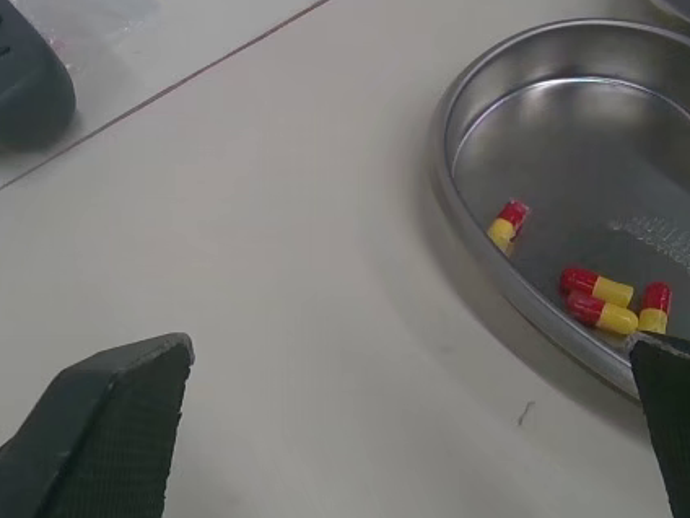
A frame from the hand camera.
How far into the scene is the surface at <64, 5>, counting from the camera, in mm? 300mm
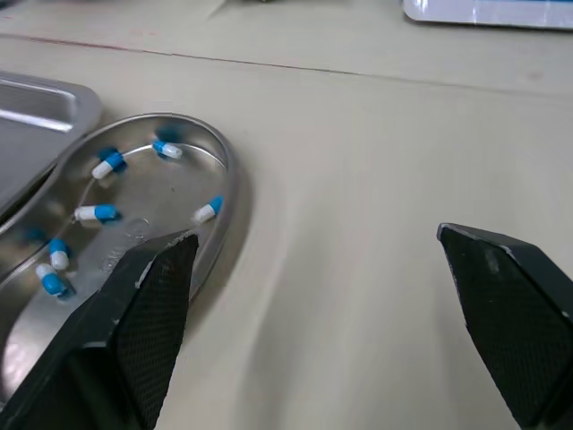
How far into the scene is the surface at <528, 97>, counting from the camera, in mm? 235mm
